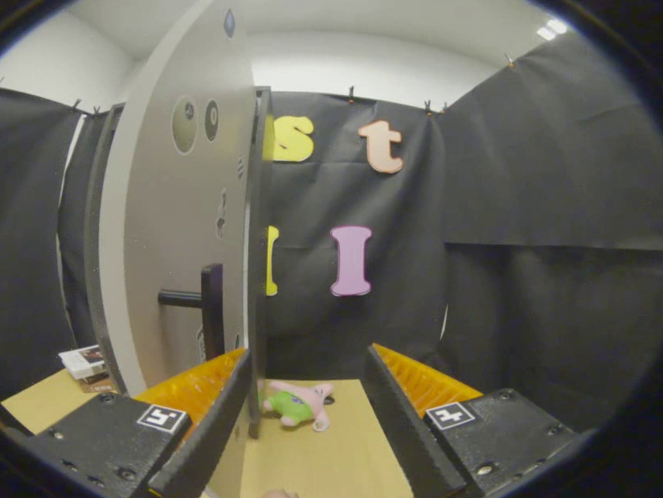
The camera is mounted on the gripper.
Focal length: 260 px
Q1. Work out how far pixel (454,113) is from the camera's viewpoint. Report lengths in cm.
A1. Looks like 80.8 centimetres.

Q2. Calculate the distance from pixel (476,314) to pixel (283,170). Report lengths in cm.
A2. About 93.2 centimetres, straight-line.

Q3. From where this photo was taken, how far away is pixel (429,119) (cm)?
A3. Pixel (429,119) sits about 92.7 centimetres away.

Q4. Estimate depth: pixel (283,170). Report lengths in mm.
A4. Roughly 923 millimetres from the viewpoint.

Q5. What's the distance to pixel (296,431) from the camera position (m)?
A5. I'd say 0.535 metres.

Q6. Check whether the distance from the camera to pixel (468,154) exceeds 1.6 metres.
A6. no

